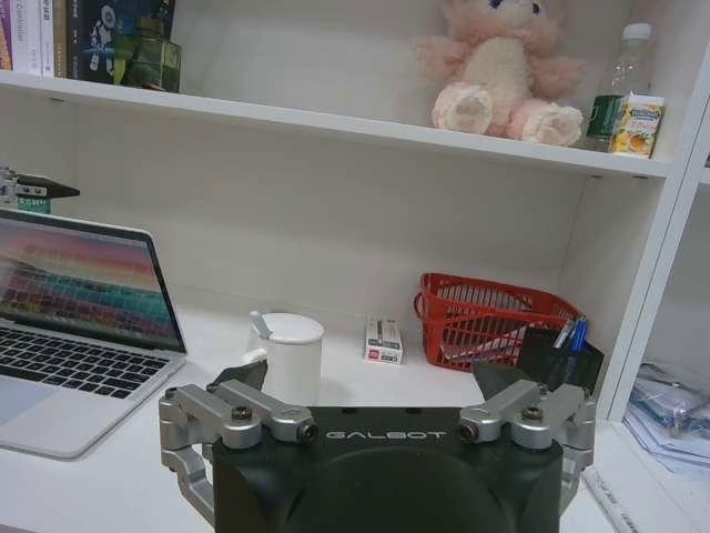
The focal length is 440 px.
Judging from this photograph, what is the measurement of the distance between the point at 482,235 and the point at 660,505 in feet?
1.550

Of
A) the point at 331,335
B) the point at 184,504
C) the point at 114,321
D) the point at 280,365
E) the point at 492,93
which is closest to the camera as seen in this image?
the point at 184,504

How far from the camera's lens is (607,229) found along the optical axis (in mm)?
643

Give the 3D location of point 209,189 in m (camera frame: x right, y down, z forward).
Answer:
(-0.275, -0.159, 0.840)

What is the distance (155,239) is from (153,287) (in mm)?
386

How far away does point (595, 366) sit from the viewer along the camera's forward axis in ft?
1.742

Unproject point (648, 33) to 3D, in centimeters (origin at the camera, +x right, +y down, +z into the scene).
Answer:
(39.7, -31.7, 57.4)

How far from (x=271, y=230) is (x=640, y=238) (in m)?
0.601

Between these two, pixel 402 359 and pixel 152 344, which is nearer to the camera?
pixel 152 344

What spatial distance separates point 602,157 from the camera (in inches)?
20.51

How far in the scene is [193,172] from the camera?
2.744ft

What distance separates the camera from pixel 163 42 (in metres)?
0.663

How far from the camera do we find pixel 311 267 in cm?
84.7

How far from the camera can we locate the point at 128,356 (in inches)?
21.73

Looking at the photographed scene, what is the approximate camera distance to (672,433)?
0.547 m

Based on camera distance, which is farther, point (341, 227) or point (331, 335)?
point (341, 227)

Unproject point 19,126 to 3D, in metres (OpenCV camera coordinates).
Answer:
(-0.556, -0.244, 0.720)

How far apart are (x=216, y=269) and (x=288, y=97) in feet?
1.184

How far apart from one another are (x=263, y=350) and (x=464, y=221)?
0.473m

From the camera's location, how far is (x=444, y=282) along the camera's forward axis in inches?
31.62

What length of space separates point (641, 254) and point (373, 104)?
0.482m

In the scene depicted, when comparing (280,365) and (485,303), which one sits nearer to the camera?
(280,365)

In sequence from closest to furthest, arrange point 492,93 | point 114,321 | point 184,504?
point 184,504
point 114,321
point 492,93
